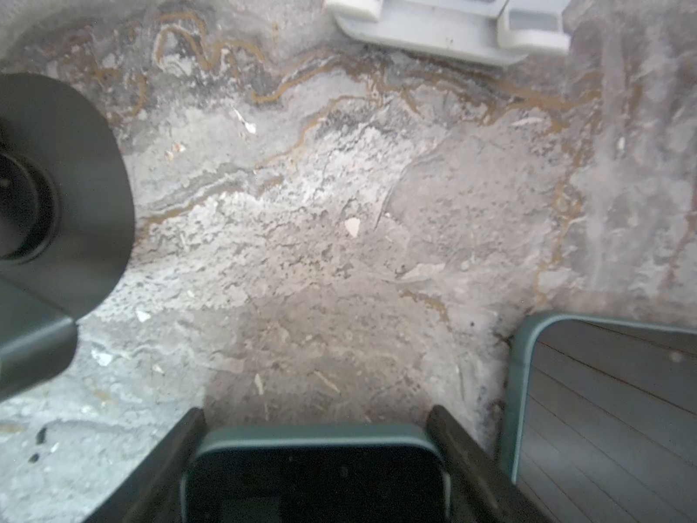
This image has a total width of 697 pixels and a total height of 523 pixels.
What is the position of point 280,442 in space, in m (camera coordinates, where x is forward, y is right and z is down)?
(0.078, -0.019, 0.046)

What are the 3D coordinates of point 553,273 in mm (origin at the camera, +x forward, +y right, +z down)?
(106, 67, 4)

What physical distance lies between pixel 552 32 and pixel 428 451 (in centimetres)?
11.3

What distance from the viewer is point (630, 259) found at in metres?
0.109

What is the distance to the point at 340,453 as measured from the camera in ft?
0.260

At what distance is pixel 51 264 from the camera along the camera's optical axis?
0.088 metres

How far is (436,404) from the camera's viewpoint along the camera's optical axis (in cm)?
10.0

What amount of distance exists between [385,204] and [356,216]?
1.0 centimetres

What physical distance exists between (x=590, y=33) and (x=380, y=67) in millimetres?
70

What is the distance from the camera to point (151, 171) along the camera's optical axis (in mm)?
91

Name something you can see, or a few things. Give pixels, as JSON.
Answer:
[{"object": "flat phone", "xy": [314, 480]}]

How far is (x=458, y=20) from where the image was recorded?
9.0 centimetres

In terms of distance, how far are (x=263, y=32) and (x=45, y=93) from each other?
0.077m

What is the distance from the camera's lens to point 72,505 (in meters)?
0.090

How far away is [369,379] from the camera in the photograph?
100mm
